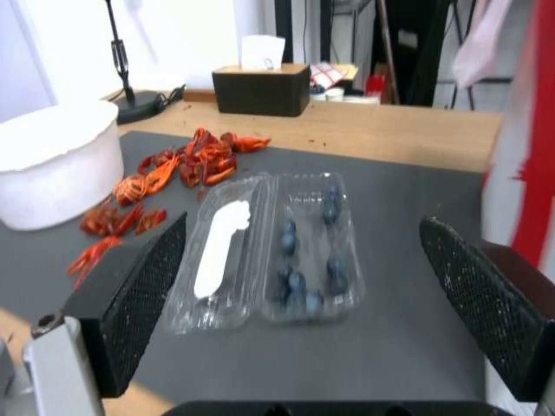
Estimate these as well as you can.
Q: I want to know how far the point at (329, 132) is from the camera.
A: 60.4 centimetres from the camera.
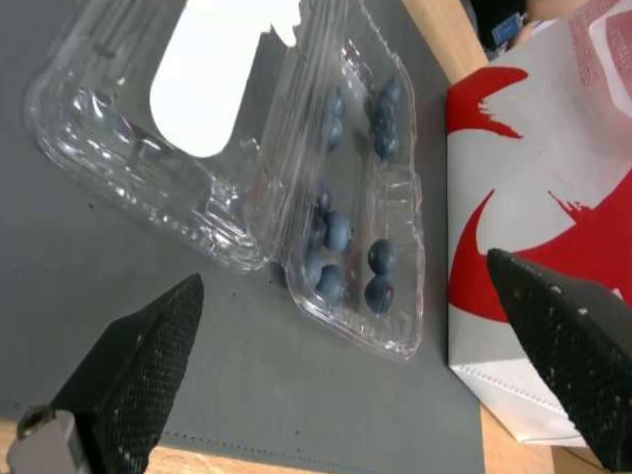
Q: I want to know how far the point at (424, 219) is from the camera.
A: 32.9 centimetres from the camera.
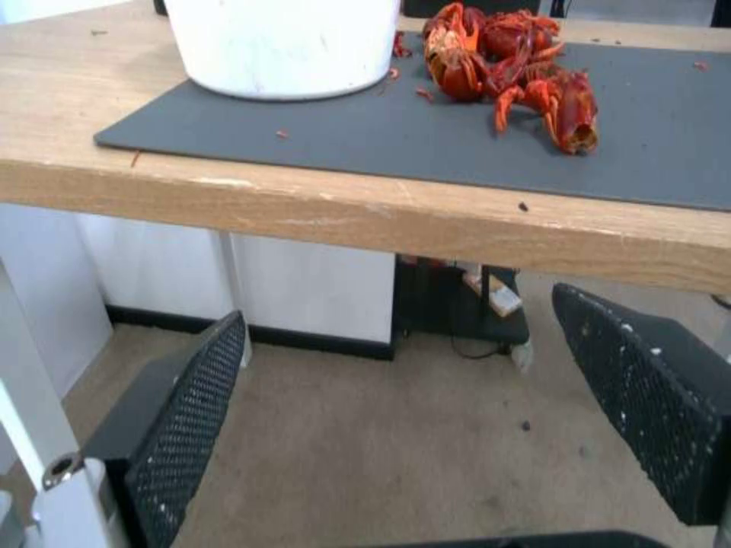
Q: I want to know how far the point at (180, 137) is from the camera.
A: 22.9 centimetres from the camera.
